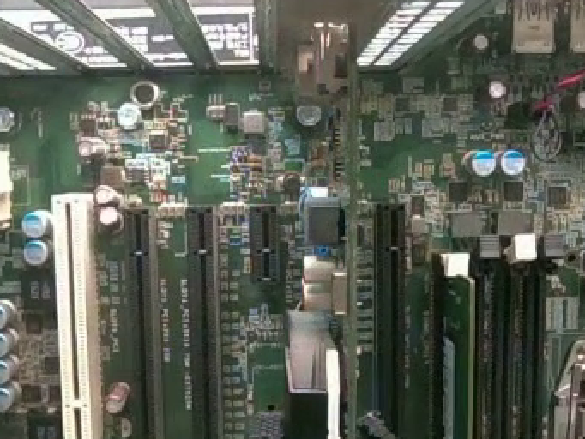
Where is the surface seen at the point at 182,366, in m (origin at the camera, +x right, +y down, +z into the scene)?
(-0.037, 0.049, 0.225)

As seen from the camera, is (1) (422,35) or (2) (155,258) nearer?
(1) (422,35)

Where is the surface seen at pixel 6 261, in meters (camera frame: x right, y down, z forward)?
(-0.094, 0.014, 0.221)

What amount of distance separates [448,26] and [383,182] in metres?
0.078

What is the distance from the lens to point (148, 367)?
223mm

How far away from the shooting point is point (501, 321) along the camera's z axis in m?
0.224

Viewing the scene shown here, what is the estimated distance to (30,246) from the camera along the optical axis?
21.4 centimetres

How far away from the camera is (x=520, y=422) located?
0.749 ft

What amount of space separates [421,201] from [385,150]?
0.068 feet

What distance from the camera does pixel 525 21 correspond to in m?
0.206

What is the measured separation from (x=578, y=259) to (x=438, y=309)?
0.168ft

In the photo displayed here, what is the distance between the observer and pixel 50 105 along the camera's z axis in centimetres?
21.8

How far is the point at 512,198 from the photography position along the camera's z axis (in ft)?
0.739

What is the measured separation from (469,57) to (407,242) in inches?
2.50

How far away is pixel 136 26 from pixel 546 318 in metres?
0.162

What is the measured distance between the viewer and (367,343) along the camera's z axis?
225mm

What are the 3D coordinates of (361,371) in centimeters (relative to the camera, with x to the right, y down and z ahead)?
(2.3, 5.1, 22.5)

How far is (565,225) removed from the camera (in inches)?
8.93

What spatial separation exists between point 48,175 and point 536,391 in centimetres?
17.8
